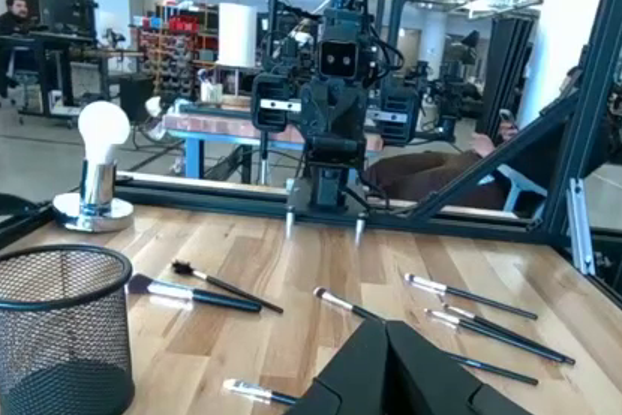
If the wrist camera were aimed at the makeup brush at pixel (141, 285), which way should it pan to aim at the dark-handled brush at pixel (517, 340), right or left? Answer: Right.
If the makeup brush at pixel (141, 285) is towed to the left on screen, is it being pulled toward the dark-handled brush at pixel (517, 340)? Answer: No.
